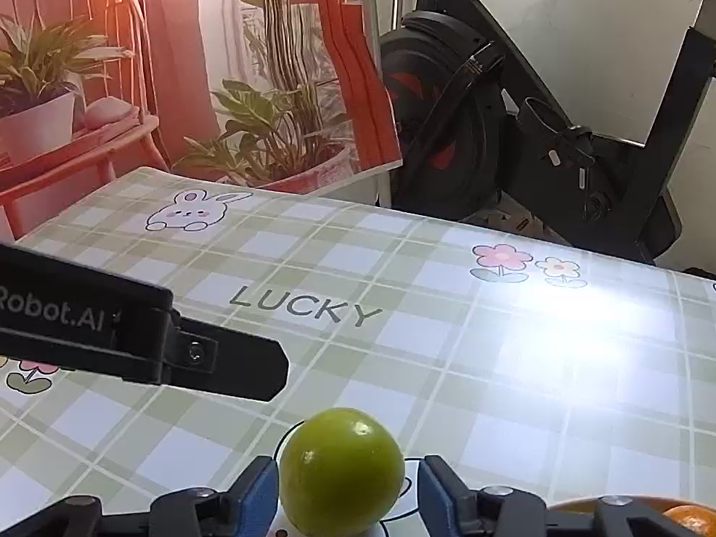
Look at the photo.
Looking at the picture, what's the actual width of the round green fruit? (in millimeters)
47 millimeters
quick check: the round green fruit or the exercise bike closer to cam?
the round green fruit
